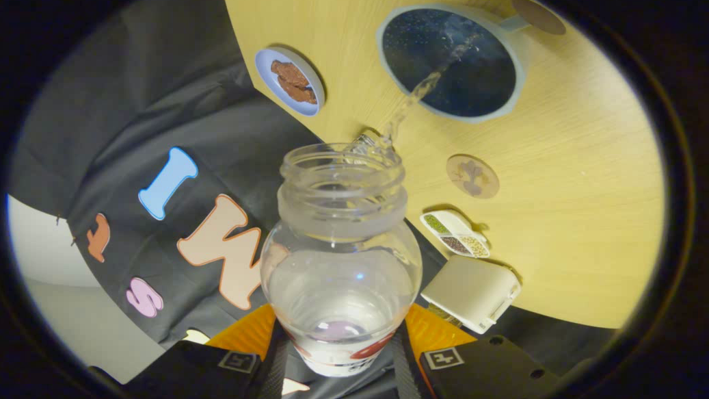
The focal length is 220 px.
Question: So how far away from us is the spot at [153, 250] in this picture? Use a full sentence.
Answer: The z-distance from the camera to the spot at [153, 250] is 22.6 inches.

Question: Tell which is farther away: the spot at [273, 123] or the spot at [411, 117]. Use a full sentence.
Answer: When the spot at [273, 123] and the spot at [411, 117] are compared by camera distance, the farther is the spot at [273, 123].

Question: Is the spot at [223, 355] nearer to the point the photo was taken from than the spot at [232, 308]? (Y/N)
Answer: Y

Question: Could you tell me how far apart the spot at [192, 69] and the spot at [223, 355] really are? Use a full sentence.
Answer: The distance from the spot at [192, 69] to the spot at [223, 355] is 42.5 inches.

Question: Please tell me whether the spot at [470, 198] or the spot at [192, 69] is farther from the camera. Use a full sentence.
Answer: Of the spot at [470, 198] and the spot at [192, 69], the more remote from the camera is the spot at [192, 69].

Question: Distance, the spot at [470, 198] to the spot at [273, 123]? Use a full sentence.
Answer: The spot at [470, 198] and the spot at [273, 123] sit about 25.2 inches from each other.

